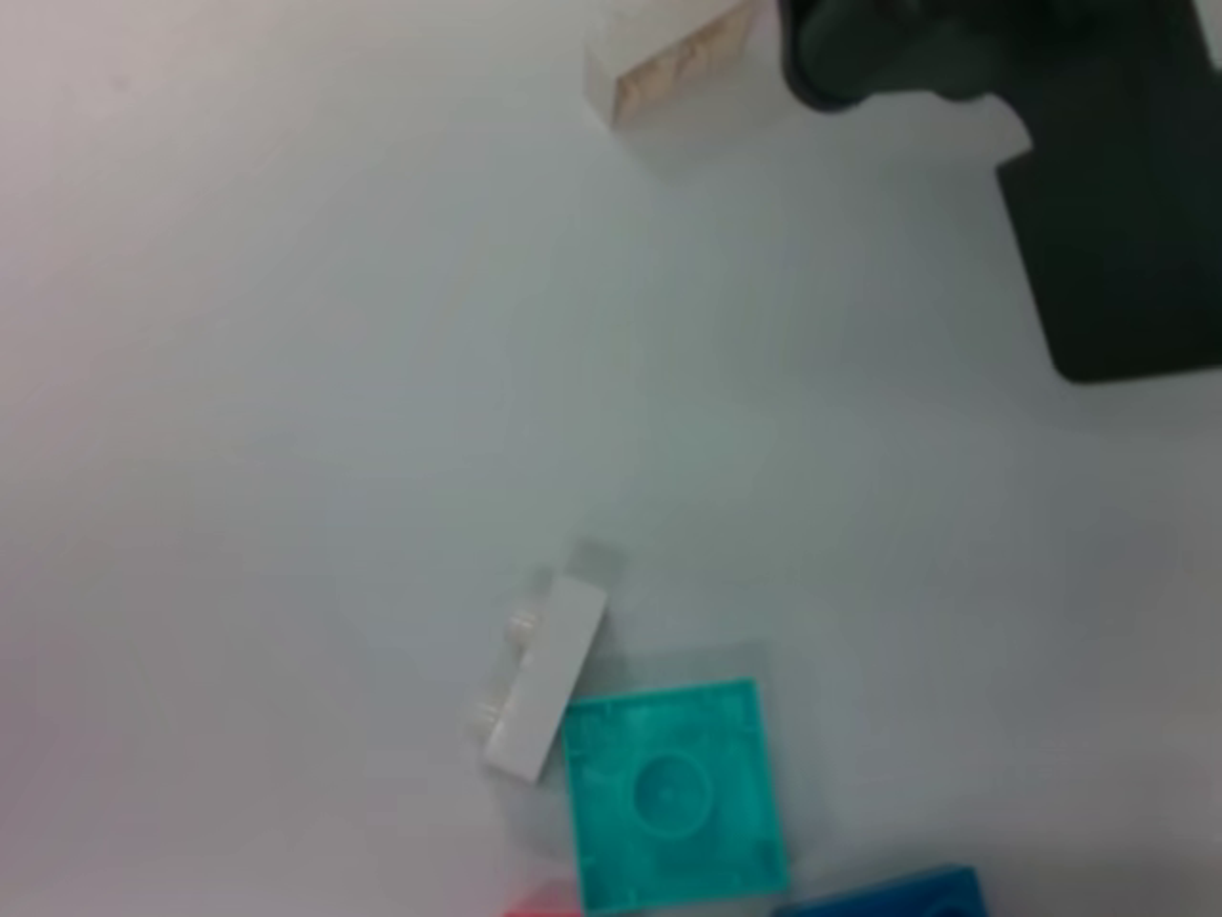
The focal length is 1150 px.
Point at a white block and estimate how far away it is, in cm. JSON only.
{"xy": [562, 639], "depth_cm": 18.0}
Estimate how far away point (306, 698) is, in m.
0.19
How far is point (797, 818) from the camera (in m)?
0.19
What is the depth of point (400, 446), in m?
0.20
